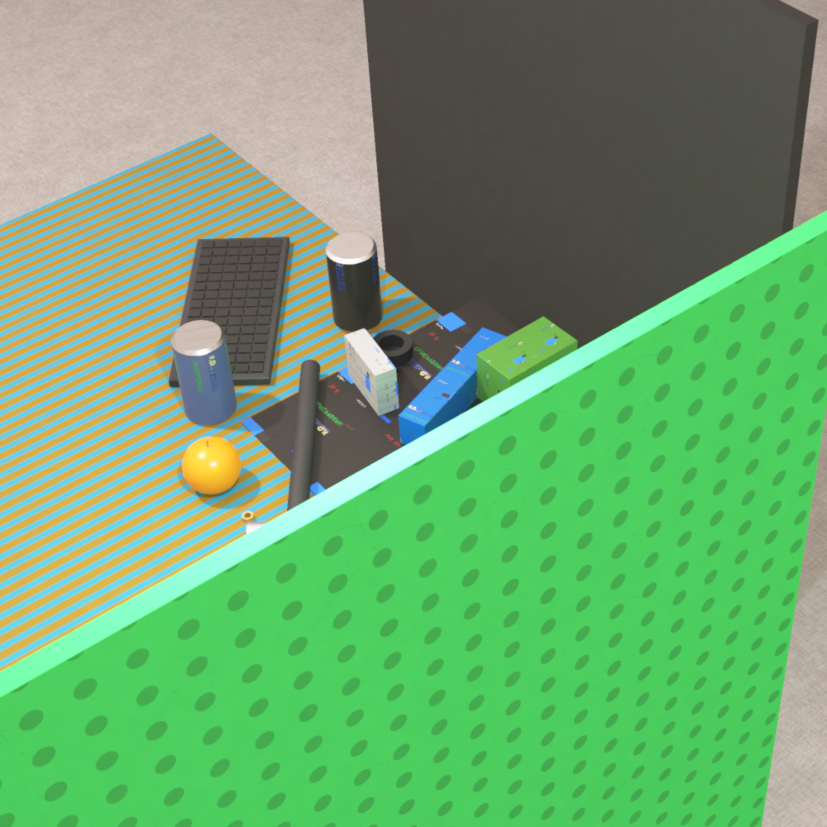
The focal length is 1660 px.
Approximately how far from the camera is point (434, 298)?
288.7 cm

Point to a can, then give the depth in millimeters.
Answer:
(204, 372), 2012 millimeters

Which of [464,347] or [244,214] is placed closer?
[464,347]

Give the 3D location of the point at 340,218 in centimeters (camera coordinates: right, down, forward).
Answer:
(-15.9, -42.4, 361.5)

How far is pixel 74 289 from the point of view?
229.6 centimetres

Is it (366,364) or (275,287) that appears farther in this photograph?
(275,287)

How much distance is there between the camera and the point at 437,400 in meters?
2.02

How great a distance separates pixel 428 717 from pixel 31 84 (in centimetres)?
297.6

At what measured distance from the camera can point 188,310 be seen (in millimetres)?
2224

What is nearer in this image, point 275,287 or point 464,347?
point 464,347

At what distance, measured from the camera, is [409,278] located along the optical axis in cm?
292.9

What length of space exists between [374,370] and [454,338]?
179mm

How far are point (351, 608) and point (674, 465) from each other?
1.197 ft

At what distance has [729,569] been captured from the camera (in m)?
1.71

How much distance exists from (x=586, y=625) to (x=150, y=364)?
81.8 centimetres

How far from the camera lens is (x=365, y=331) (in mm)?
2086

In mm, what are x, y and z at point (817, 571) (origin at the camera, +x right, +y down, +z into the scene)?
(681, 267, 2797)

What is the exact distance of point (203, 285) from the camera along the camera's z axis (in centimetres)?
225.8
